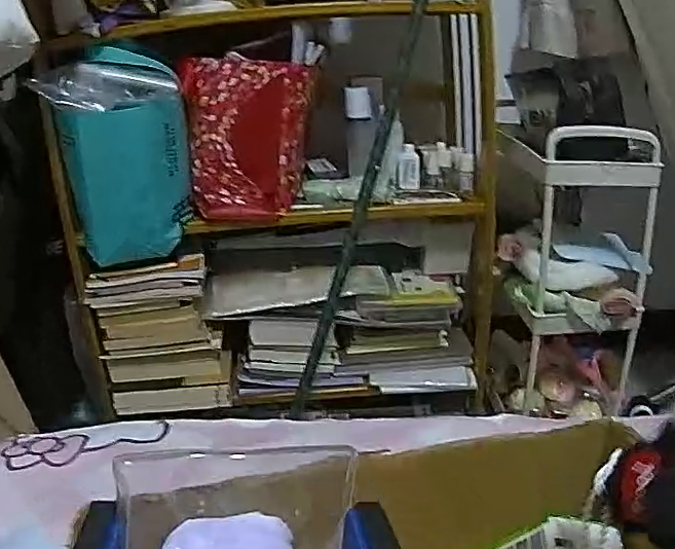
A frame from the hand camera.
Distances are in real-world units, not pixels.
<question>Based on this photo, what's the distance between pixel [312, 314] and pixel [406, 257]?</question>
<answer>Looks like 20.0 centimeters.</answer>
<question>Range to pixel [349, 42]?</question>
<answer>The camera is 114.5 centimeters from pixel [349, 42].</answer>
<question>In this picture, how far from the camera is pixel [406, 257]?</question>
<answer>Somewhere near 112.4 centimeters.</answer>
